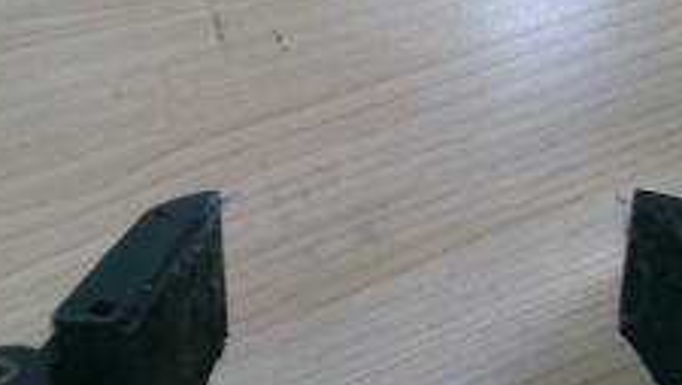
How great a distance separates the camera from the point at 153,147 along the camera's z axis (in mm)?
224

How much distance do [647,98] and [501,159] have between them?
5.6 cm

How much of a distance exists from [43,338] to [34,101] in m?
0.104

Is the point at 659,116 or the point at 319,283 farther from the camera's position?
the point at 659,116

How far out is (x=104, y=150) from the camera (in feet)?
0.741

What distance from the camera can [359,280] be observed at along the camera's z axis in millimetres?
181

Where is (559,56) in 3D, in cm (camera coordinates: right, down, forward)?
(7.8, -4.9, 23.3)

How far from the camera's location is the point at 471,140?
21.1 centimetres

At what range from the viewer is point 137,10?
27.9cm

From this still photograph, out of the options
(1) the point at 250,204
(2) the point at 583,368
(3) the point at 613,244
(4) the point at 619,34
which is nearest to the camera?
(2) the point at 583,368

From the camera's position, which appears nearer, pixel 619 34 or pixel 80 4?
pixel 619 34

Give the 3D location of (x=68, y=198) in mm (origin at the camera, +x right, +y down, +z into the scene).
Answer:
(-87, 2, 213)

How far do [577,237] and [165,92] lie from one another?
0.497ft

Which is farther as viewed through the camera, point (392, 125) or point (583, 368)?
point (392, 125)

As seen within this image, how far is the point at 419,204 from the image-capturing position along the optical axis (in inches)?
7.72

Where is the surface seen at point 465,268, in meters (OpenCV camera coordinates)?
(0.034, 0.021, 0.180)

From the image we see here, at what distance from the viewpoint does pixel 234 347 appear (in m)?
0.172

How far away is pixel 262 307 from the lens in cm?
17.9

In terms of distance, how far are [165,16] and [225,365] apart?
16.2 cm

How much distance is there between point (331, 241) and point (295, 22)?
0.356 feet

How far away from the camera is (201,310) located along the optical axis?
92mm

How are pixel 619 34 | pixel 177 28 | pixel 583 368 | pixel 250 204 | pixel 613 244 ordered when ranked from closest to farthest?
pixel 583 368 < pixel 613 244 < pixel 250 204 < pixel 619 34 < pixel 177 28

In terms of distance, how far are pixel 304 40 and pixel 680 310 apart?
0.625 ft
